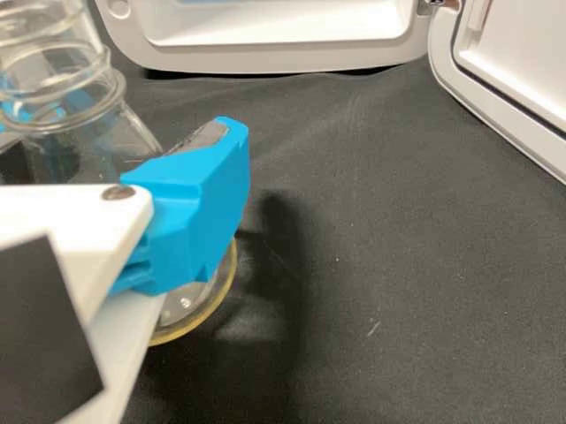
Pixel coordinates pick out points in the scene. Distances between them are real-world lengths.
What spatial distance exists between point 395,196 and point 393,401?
0.11 meters

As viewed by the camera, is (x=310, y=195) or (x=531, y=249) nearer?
(x=531, y=249)

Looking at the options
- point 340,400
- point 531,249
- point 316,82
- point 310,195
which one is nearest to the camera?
point 340,400

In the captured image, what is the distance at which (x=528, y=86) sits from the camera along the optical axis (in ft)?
0.74

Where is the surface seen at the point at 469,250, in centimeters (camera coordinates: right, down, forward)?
(9.5, 1.9, 19.4)

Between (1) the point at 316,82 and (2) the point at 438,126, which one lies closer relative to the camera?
(2) the point at 438,126

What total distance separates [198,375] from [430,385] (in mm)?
95

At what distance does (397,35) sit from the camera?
301 millimetres

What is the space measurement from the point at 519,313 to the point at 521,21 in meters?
0.16

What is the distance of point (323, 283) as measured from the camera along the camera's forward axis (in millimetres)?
189

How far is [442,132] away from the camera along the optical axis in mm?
257

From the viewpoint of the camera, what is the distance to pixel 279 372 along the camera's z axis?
0.16 meters

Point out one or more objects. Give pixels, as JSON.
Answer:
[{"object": "flask", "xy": [79, 106]}]

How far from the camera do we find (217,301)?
176 mm

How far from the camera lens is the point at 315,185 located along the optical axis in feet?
0.77

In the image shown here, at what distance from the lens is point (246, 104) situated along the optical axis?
0.30 meters

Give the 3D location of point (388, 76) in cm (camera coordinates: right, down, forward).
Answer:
(8.6, -10.8, 30.5)

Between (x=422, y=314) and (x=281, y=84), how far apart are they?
217 mm
